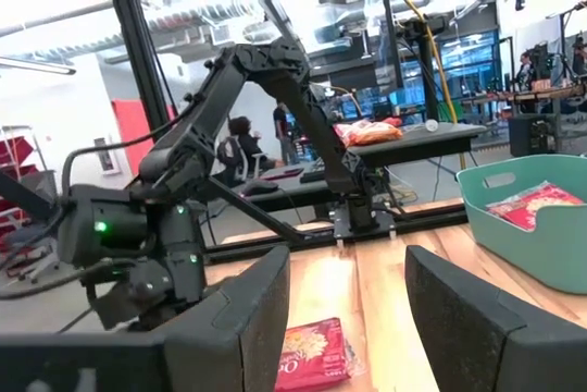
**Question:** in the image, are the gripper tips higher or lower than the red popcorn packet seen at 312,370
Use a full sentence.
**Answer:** The gripper tips are higher in the image.

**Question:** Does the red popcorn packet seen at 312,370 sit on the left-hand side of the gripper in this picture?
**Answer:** yes

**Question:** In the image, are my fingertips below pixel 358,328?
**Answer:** No.

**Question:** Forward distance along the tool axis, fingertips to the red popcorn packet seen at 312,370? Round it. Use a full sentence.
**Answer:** Along the gripper's pointing direction, the red popcorn packet seen at 312,370 lies ahead of the fingertips by 0.19 m.

